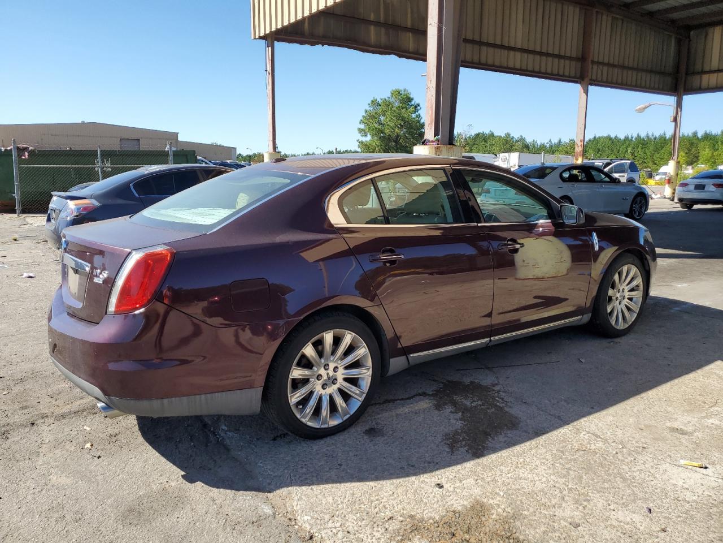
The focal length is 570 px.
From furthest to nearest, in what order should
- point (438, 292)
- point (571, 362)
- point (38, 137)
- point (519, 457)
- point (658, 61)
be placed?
point (38, 137) > point (658, 61) > point (571, 362) > point (438, 292) > point (519, 457)

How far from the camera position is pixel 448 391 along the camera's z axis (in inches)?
154

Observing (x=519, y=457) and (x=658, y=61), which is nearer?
(x=519, y=457)

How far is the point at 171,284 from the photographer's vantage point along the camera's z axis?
105 inches

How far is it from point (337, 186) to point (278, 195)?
14.2 inches

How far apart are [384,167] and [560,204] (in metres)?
1.69

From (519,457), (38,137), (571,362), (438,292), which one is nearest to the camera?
(519,457)

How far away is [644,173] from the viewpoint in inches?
1684

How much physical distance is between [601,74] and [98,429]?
22164 mm

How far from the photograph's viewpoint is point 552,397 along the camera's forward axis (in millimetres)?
3812

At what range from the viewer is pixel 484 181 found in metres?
4.11

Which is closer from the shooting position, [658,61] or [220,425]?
[220,425]

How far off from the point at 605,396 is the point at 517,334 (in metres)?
0.73

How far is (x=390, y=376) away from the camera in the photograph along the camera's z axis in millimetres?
4227

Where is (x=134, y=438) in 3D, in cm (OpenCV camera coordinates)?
(-130, 96, 324)

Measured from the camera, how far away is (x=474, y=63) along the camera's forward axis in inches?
699

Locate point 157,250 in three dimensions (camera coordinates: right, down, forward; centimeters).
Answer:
(-98, -10, 272)

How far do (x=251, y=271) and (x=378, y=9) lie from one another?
1470 cm

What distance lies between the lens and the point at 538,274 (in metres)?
4.20

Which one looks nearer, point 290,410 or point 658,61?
point 290,410

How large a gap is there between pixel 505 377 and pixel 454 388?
0.45 m

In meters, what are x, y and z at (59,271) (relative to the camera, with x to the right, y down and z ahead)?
(-4.25, 0.00, 7.98)

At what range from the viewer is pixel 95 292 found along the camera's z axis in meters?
2.87
